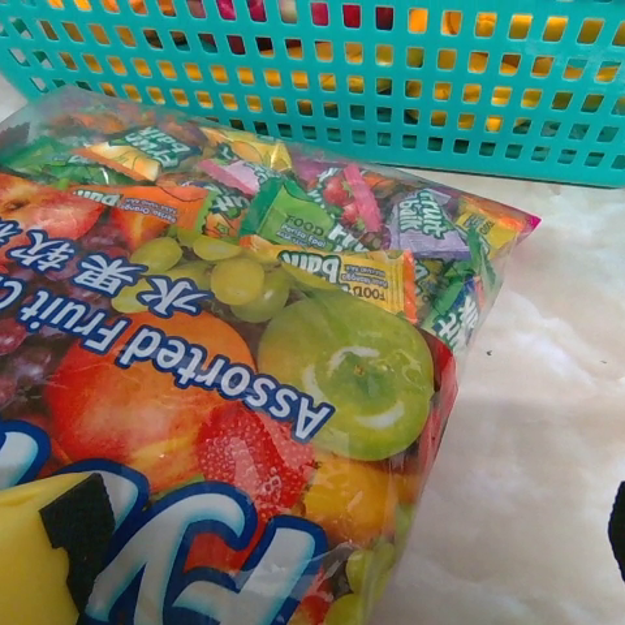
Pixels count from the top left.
In the left-right direction, how far is the snack bag at pixel (210,327) from the fingers? Tell me briefly.
0.034 m to the left, approximately.
As the gripper's camera sees it, which way, up or down, to aim at the snack bag at pixel (210,327)? Tell me briefly.
Nudge it up.
What's the remaining forward stroke to the snack bag at pixel (210,327)? Tell me briefly.
0.034 m more.
